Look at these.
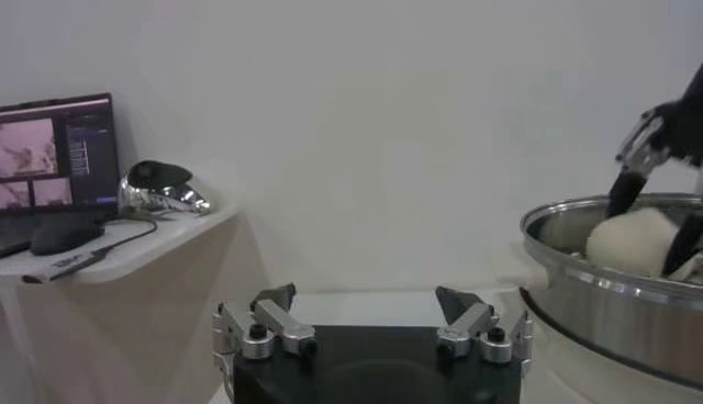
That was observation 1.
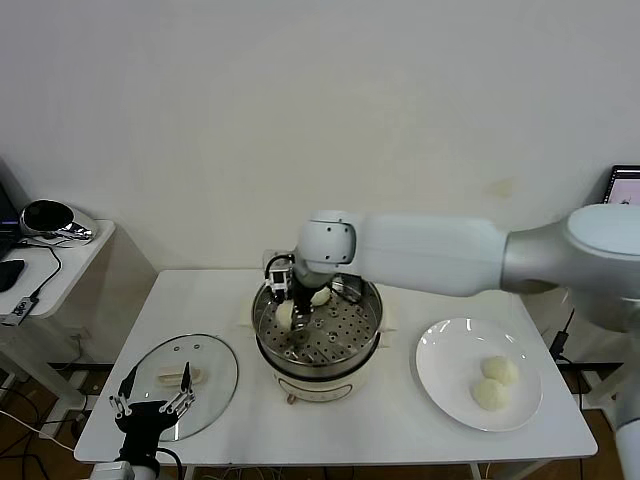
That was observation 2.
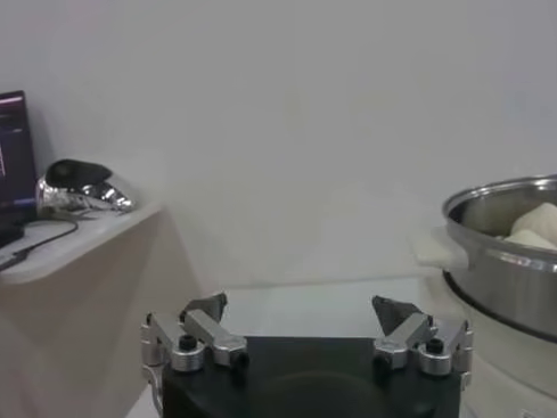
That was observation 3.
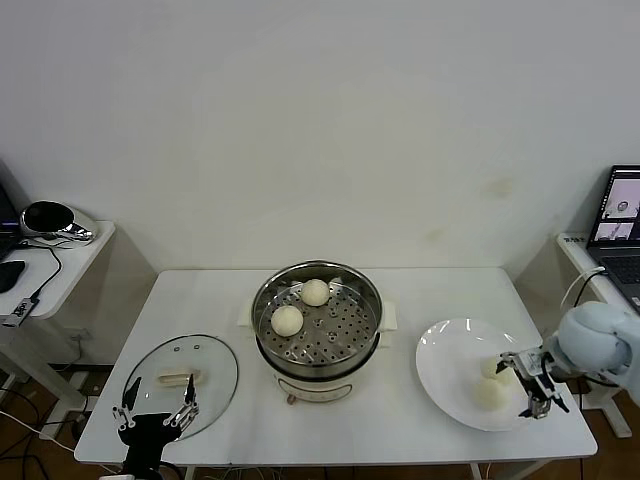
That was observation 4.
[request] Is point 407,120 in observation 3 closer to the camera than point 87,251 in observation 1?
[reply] No
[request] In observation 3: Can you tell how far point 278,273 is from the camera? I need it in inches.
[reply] Approximately 30.5 inches
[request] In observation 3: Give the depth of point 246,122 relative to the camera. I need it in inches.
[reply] Approximately 28.3 inches
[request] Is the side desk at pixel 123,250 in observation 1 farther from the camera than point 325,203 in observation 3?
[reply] No
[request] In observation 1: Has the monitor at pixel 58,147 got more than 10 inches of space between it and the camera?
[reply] Yes
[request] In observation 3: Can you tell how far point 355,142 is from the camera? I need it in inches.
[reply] Approximately 27.3 inches
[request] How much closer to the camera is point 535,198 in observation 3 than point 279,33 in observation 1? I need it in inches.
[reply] 9.0 inches
